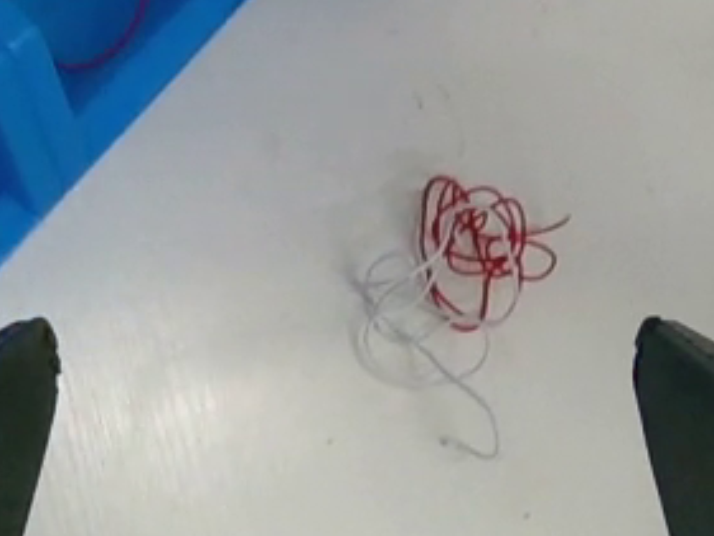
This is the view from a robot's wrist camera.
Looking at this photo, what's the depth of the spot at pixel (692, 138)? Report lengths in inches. 21.3 inches
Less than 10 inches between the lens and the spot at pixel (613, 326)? no
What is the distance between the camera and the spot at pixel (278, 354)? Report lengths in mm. 405 millimetres
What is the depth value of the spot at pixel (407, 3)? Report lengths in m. 0.465 metres
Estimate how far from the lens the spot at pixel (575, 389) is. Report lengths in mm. 474 millimetres
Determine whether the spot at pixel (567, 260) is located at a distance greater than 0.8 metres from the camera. no
